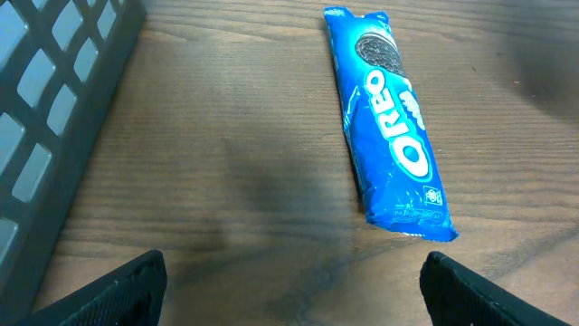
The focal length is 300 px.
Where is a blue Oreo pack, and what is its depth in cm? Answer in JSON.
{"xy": [384, 130], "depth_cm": 19.2}
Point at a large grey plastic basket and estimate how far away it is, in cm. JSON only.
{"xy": [67, 37], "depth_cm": 14.6}
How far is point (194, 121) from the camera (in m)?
0.21
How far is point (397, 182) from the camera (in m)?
0.17
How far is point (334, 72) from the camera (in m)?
0.25
